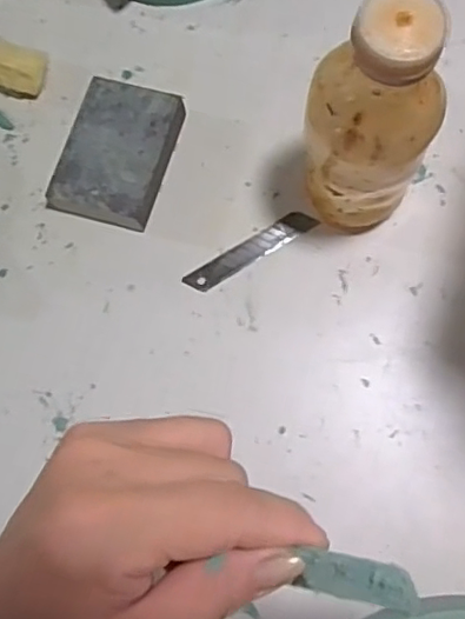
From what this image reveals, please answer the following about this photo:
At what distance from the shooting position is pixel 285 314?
18.45 inches

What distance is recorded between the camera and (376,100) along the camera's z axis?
0.312 meters

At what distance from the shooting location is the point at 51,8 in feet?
1.755

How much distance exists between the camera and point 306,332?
1.524 ft

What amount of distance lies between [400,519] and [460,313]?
0.143m

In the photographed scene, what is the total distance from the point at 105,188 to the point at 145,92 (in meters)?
0.077

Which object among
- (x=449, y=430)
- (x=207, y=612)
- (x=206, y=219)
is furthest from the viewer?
(x=206, y=219)

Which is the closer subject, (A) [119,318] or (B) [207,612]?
(B) [207,612]

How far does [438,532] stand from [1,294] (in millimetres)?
341

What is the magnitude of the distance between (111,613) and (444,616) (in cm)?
10.6

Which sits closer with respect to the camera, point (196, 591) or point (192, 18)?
point (196, 591)

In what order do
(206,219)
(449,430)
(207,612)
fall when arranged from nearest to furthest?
(207,612), (449,430), (206,219)

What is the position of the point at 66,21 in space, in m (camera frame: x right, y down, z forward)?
(-0.129, -0.225, 0.531)

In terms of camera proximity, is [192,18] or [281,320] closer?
[281,320]

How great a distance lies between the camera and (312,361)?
46.0 cm

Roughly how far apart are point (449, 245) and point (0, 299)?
32.2 centimetres

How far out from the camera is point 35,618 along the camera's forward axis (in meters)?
0.191

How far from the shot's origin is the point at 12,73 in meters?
0.501

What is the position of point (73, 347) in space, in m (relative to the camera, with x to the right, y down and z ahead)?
(-0.109, 0.026, 0.474)

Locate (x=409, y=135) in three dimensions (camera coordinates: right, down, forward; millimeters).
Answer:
(89, -88, 332)

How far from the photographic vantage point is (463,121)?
0.492 metres

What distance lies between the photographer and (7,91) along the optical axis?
1.689ft

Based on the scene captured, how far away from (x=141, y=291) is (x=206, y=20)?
8.79 inches
